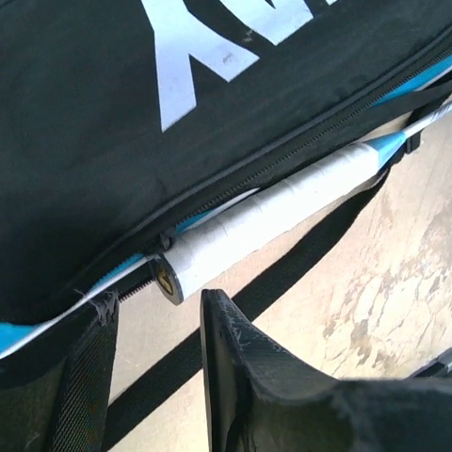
> How far away from the fingertips is the racket handle near (220, 242)? No need to be exact.
2 in
> Is the gripper currently to the right of the black cover near (18, 157), so that it must move left?
A: Yes B: No
A
